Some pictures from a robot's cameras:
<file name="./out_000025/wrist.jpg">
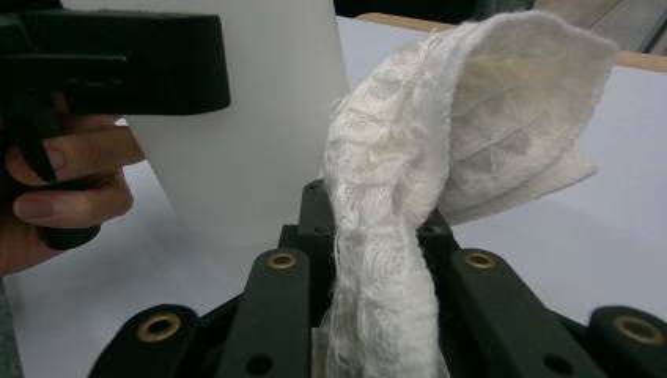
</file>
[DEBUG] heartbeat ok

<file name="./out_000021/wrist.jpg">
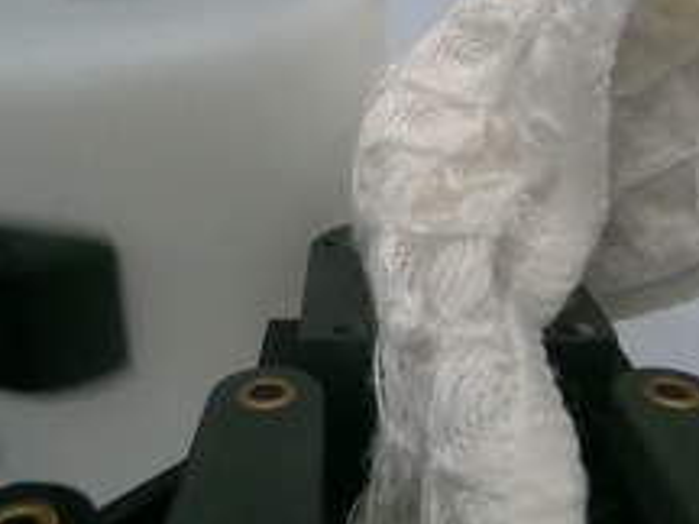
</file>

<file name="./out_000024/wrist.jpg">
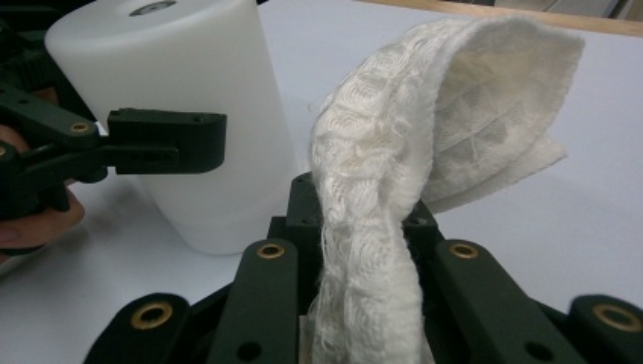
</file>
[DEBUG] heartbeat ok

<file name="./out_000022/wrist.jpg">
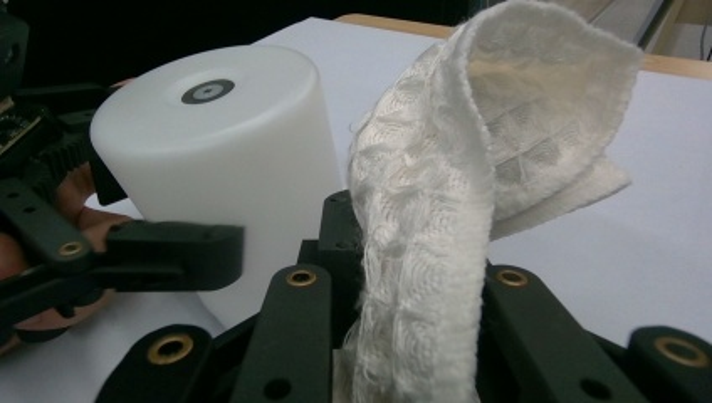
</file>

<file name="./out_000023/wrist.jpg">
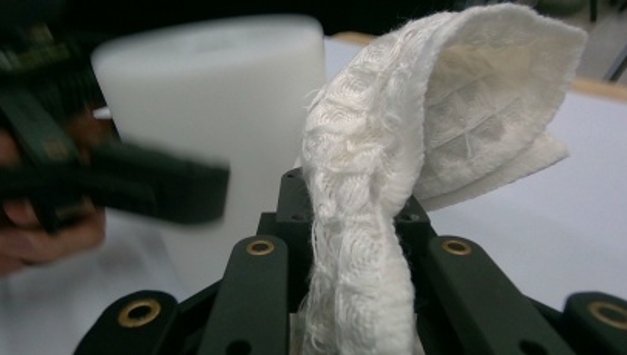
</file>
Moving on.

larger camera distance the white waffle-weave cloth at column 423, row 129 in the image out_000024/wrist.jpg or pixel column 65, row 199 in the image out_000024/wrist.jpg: pixel column 65, row 199 in the image out_000024/wrist.jpg
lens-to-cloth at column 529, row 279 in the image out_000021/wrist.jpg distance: 7.9 cm
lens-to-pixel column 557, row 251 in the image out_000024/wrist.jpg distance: 16.2 cm
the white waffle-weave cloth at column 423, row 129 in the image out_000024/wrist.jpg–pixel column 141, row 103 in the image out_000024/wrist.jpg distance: 10.3 cm
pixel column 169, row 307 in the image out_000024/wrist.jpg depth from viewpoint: 5.7 cm
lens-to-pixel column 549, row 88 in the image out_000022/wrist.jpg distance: 9.3 cm
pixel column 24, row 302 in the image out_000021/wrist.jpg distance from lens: 8.5 cm
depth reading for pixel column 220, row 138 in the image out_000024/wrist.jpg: 13.0 cm
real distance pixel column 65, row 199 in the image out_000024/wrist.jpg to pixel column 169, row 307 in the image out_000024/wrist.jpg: 11.1 cm
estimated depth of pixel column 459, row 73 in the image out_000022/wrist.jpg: 7.1 cm
